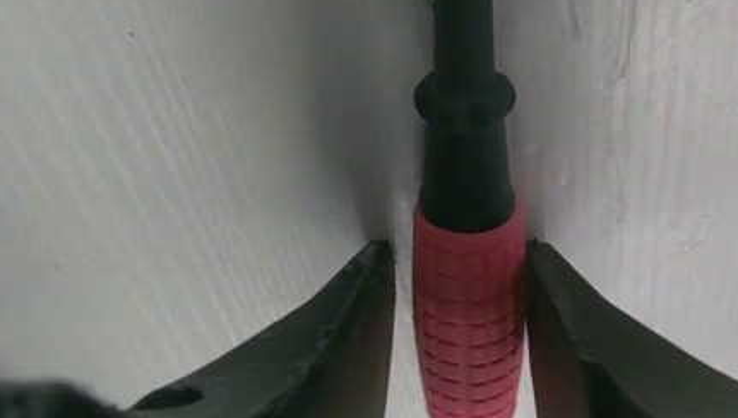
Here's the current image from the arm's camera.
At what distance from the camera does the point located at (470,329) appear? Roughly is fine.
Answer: 14cm
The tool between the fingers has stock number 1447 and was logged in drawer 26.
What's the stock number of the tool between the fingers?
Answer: 1447
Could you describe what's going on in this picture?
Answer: A tool with a black upper part and a red, grid-textured grip sits between two dark gripper fingers. Behind it is a pale, greyish-white surface with faint streaks and a few small dark specks.
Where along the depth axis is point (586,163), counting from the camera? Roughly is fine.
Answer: 13cm
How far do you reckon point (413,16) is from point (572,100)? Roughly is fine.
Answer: 3cm
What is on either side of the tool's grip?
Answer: Dark gripper fingers
